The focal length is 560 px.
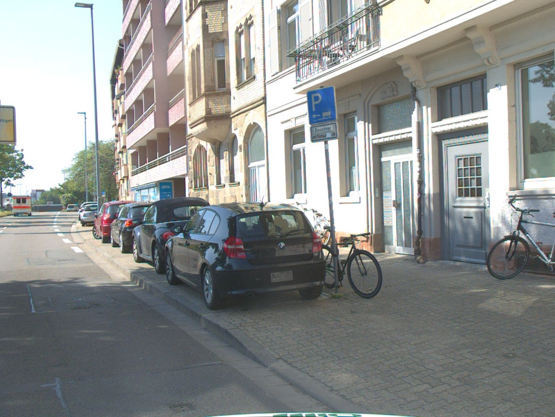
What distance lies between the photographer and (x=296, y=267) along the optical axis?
24.7ft

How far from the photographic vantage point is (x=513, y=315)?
6.46m

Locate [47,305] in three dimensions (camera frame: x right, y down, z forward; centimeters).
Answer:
(-370, 148, 908)

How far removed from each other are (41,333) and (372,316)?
4.17m

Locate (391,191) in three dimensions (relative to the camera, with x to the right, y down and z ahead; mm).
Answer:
(2650, -373, 12971)

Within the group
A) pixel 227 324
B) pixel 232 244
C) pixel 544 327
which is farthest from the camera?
pixel 232 244

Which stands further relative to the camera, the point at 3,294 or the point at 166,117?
the point at 166,117

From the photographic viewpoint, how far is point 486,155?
10254 mm

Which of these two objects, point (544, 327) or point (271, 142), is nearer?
point (544, 327)

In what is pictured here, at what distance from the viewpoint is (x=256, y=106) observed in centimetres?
1929

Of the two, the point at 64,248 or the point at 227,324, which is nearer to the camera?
the point at 227,324

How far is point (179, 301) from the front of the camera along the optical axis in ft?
28.6

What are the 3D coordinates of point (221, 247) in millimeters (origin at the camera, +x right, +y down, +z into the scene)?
(-730, 488, 7297)

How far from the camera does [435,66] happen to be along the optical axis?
10.9 metres

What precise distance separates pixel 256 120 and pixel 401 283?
11.5 m

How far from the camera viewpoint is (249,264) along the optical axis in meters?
7.35

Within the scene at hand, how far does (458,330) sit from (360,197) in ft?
24.9

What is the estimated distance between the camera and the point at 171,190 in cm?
3744

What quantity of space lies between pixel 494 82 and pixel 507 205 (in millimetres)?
2038

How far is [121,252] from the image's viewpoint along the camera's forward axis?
17296mm

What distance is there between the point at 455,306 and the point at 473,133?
173 inches

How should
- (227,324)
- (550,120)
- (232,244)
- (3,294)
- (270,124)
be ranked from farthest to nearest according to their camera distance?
(270,124) > (3,294) > (550,120) > (232,244) > (227,324)

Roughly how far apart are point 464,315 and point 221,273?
3082 mm
